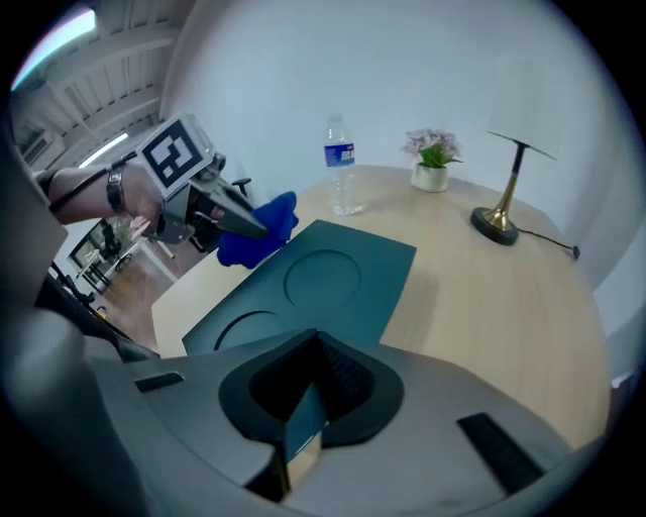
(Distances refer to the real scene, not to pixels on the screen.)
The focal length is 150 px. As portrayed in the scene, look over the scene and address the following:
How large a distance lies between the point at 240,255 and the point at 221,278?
109 mm

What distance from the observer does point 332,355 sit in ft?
0.269

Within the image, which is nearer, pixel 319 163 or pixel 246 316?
pixel 246 316

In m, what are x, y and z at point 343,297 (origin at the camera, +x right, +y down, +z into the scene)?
(0.021, 0.037, 0.136)

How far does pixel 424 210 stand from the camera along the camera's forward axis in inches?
13.31

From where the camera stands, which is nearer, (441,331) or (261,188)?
(441,331)

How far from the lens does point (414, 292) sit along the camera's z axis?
0.636 feet

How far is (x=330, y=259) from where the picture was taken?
16.3cm

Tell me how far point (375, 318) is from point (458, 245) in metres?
0.261

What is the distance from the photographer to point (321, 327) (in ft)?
0.409

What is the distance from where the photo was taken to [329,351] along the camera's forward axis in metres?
0.085

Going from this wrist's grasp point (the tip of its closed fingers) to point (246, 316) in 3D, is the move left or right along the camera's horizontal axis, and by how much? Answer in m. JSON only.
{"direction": "left", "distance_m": 0.069}

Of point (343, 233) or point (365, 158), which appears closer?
point (343, 233)

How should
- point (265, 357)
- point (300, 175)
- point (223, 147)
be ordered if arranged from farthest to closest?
point (223, 147), point (300, 175), point (265, 357)

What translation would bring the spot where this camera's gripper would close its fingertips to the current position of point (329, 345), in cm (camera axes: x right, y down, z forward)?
(1.2, 0.1, -2.1)

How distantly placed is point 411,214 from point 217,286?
0.454 metres

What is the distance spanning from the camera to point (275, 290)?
0.152 meters

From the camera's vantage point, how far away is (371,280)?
14.0 cm

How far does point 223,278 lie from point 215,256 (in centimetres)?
9.3

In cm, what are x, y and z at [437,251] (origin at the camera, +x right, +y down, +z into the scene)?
(21.2, -0.8, 23.8)

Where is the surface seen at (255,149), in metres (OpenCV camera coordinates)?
(-0.561, -0.917, 1.096)

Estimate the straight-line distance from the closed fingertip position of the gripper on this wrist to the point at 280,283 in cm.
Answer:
6.6

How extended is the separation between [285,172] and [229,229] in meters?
1.116

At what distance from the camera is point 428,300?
18.0cm

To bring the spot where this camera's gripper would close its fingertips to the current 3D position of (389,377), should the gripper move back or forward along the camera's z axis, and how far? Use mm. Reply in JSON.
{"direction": "back", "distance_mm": 55}

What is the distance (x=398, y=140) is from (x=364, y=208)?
0.500 meters

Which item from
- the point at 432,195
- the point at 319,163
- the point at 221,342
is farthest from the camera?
the point at 319,163
